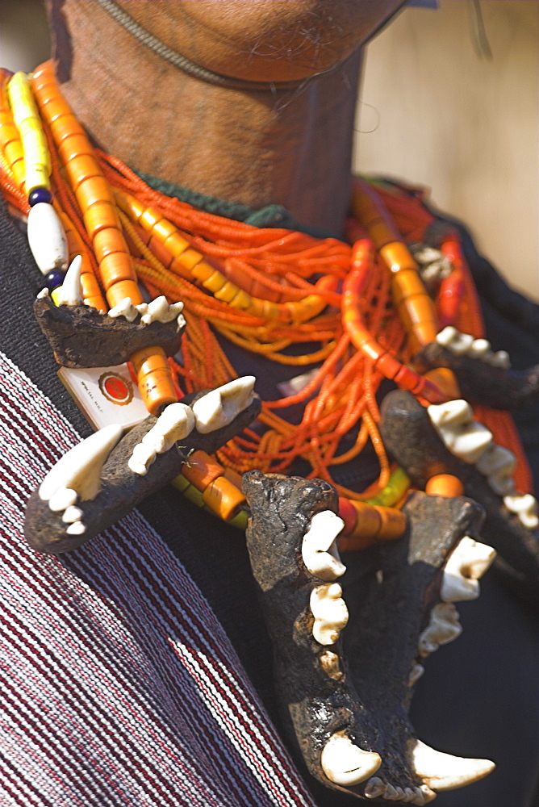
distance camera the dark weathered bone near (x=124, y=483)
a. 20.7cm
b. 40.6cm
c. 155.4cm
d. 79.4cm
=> b.
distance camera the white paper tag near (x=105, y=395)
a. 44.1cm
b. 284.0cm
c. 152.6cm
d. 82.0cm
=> a.
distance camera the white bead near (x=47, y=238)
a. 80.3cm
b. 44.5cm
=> b.
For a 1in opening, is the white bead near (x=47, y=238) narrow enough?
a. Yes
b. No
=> a.
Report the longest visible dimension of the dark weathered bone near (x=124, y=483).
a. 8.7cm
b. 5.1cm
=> a.
